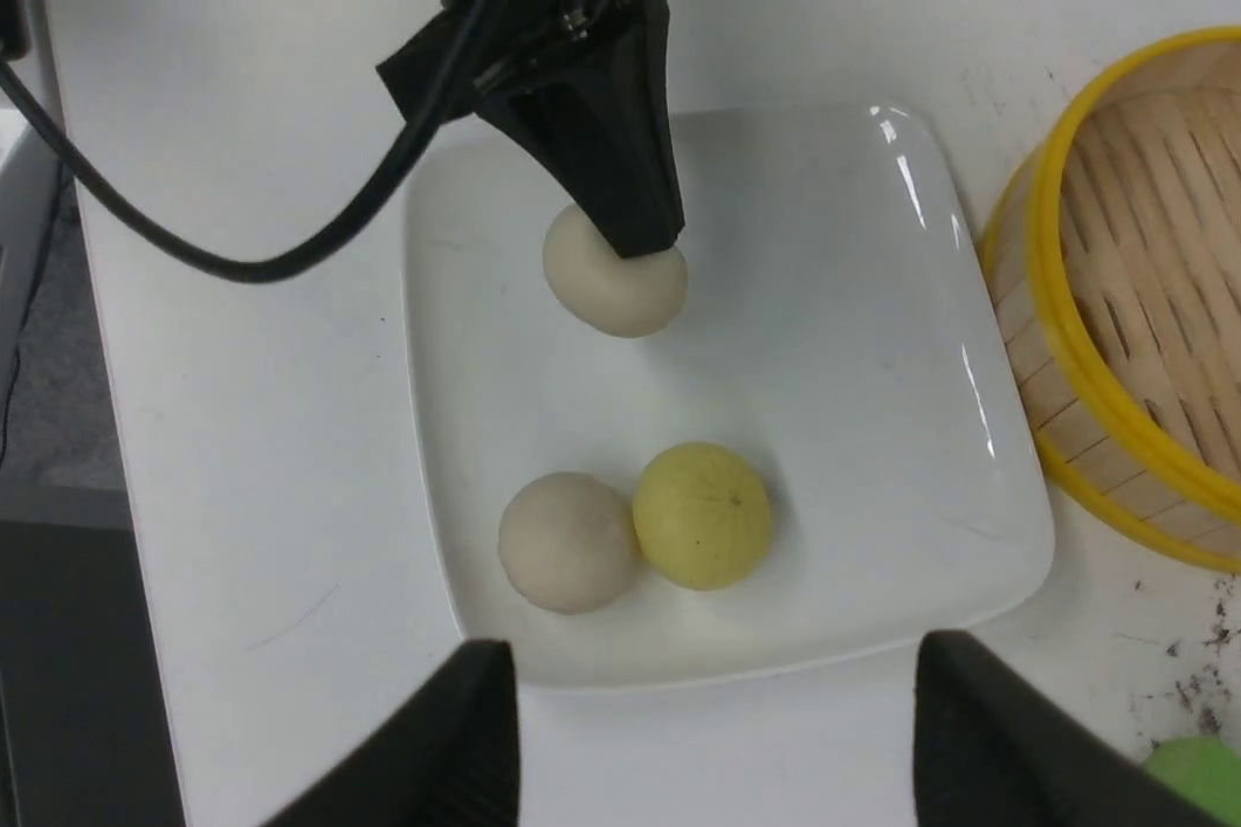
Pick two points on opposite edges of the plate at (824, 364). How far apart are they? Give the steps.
Physical span ≈ 24.2 cm
Opposite edges: (419, 425), (1002, 346)
Span in the image = √((1002 − 419)² + (425 − 346)²) = 588 px
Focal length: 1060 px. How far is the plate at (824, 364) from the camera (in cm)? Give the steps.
Distance = focal length × physical span ÷ span in the image = 1060 × 24.2 ÷ 588 = 43.6 cm
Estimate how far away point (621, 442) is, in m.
0.428
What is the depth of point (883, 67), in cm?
51.0
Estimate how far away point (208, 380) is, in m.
0.425
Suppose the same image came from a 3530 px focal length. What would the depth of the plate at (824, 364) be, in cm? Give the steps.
Distance = focal length × physical span ÷ span in the image = 3530 × 24.2 ÷ 588 = 145.3 cm
